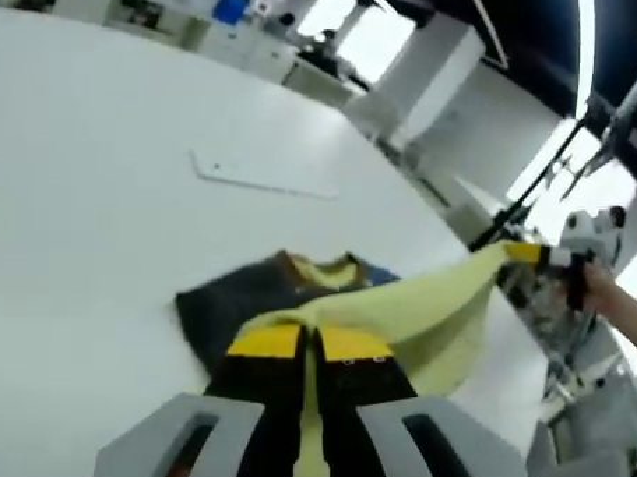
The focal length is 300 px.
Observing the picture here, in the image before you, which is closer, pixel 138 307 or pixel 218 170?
pixel 138 307

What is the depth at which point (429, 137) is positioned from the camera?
4.697 meters

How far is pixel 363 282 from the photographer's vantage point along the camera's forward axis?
368 mm

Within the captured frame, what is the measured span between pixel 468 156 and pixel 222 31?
408.4cm

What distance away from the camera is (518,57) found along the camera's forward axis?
3.048 meters

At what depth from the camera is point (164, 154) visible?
323 mm

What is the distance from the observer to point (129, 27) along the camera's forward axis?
105.63 inches

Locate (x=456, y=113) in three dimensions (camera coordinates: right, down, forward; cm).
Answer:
(239.8, -206.4, 436.2)

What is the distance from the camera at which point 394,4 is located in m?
4.291

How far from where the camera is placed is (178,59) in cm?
59.1

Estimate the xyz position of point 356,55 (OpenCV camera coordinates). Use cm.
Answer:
(81.7, -365.6, 510.1)

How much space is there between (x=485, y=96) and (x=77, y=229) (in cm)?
538.4

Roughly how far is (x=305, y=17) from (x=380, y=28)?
77.03 inches

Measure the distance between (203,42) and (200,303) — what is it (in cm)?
215.8

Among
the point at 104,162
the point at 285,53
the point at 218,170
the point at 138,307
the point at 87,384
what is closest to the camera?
the point at 87,384

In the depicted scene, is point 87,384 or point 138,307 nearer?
point 87,384

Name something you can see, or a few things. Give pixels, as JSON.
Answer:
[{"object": "white table", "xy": [17, 222]}, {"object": "yellow garment", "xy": [415, 311]}]

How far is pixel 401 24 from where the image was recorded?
175.91 inches
